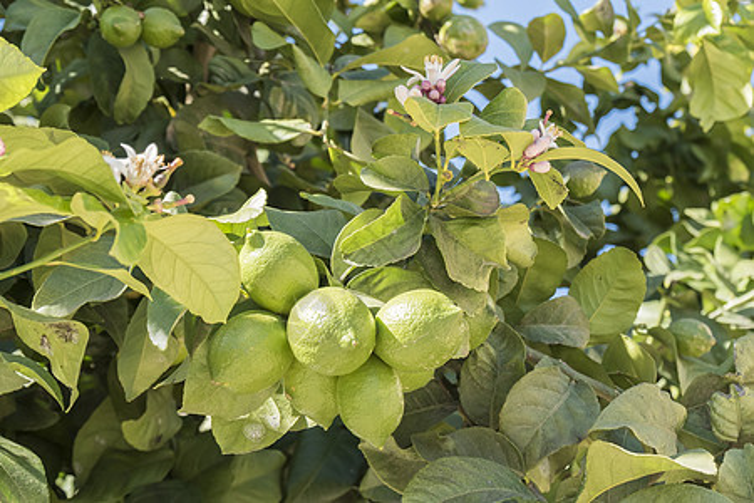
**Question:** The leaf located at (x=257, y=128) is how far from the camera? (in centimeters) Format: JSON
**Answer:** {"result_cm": 127}

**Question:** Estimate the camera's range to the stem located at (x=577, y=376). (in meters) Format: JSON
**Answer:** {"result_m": 1.09}

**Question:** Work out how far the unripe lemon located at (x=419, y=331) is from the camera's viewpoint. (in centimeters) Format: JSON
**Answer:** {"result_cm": 93}

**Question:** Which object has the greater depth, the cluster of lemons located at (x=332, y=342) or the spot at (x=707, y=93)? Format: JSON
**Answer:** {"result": "spot at (x=707, y=93)"}

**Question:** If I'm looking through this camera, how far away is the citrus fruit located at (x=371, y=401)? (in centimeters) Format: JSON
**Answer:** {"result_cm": 94}

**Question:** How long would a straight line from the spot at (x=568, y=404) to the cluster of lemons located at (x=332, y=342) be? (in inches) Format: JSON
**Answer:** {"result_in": 9}

